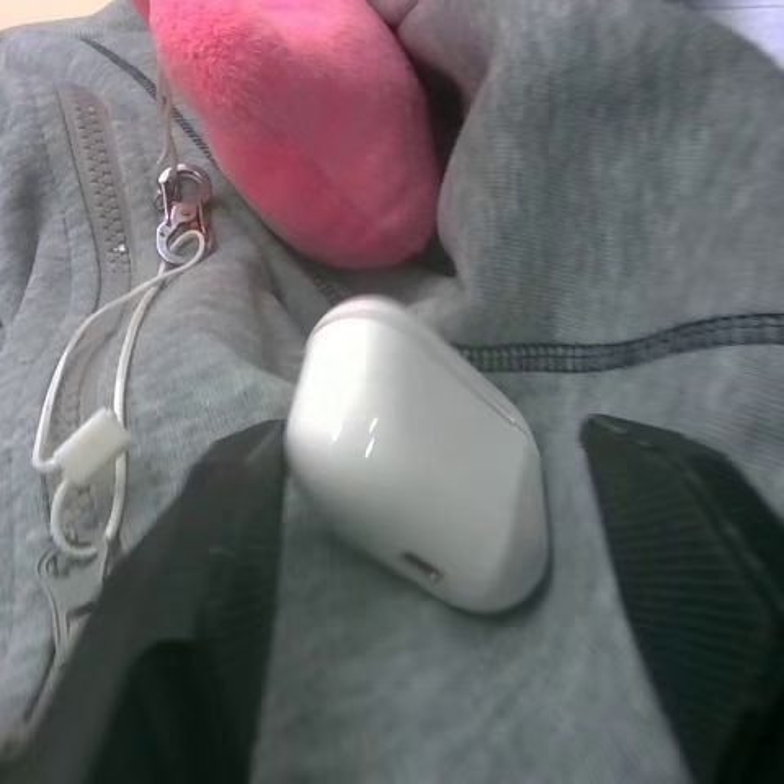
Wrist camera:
1. Estimate the white case's real width, not how big it looks in the image. I need it in cm.
3.5
2. Can you estimate how long the white case is? I need it in cm.
5.1
3. How far does the white case lie from the point of view of this shot? I need it in cm.
9.4
